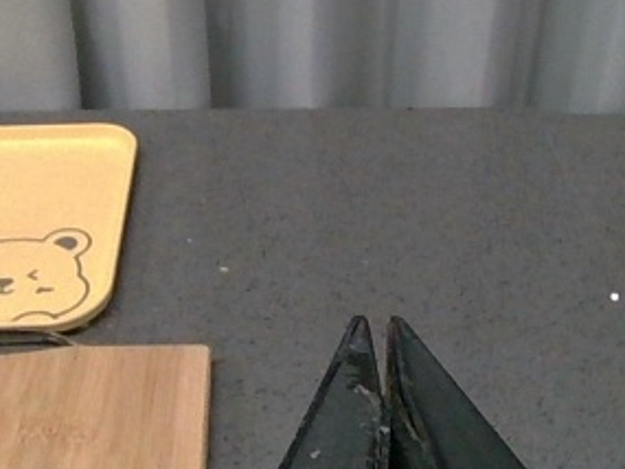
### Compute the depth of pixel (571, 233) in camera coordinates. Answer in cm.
59.7 centimetres.

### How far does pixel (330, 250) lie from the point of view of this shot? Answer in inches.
22.8 inches.

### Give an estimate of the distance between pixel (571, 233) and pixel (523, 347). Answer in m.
0.123 metres.

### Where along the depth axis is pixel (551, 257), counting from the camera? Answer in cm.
57.6 centimetres.

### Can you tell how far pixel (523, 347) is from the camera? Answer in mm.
508 millimetres.

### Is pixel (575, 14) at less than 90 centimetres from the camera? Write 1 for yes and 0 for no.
1

